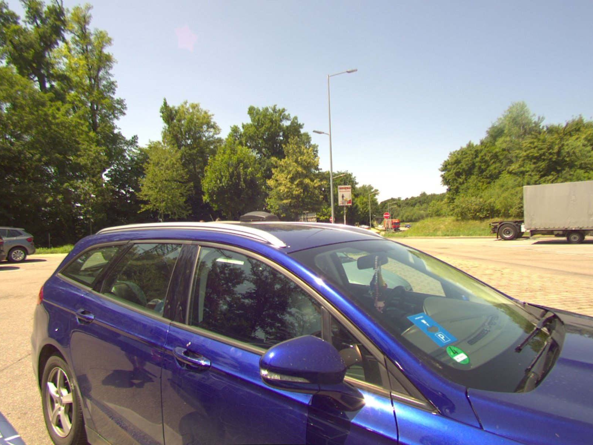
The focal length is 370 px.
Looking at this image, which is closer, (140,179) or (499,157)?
(140,179)

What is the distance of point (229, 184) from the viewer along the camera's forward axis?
3402cm

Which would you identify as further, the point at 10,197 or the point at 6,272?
the point at 10,197

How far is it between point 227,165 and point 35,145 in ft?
51.8

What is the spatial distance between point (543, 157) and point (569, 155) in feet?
6.92

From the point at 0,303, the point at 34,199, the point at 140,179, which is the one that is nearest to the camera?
the point at 0,303

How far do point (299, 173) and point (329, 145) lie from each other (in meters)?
4.09

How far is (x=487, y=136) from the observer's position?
50.6 m

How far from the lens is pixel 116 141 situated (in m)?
35.8

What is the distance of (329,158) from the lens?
1075 inches

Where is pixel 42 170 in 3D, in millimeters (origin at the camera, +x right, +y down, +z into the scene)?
(-19289, -3799, 26976)

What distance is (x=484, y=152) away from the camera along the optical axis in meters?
47.3

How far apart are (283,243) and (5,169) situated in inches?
1201

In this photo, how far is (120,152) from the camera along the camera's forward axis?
39.2m

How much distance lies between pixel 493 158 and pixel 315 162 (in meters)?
34.8

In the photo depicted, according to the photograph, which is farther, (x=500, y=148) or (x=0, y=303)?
(x=500, y=148)

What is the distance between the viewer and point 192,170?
4657 cm

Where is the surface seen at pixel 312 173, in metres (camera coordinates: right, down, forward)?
(1.03, -3.15, 24.60)

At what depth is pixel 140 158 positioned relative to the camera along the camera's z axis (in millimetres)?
39122

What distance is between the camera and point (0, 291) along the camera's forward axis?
327 inches

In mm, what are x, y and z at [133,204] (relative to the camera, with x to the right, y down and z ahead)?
(-16988, -1772, 37511)

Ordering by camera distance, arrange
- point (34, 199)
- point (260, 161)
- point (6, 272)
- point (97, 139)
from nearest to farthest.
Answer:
1. point (6, 272)
2. point (34, 199)
3. point (97, 139)
4. point (260, 161)

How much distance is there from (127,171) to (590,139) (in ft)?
162
